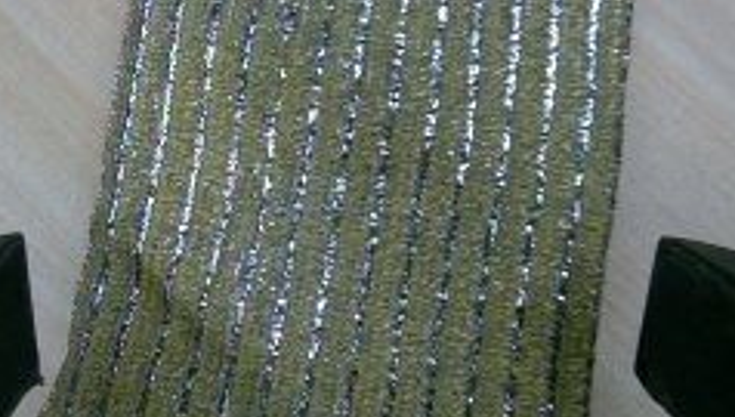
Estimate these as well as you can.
Question: So how far away from us is the sponge seen at <365, 205> in this picture? Roughly is fine.
Answer: It's about 12 cm away.

Question: So is the spot at <464, 159> further from the camera than 22 cm, would you say? True or false?
Answer: false

Question: distance camera the spot at <94, 174>
Roughly is fine.
Answer: 12 cm, roughly.

Question: Give me the range from the camera to the spot at <356, 32>. Roughly is fine.
Answer: I'd estimate 12 cm.

Question: Can you estimate how far the spot at <356, 32> is from the sponge seen at <365, 205>? Roughly is fine.
Answer: That's roughly 3 cm.

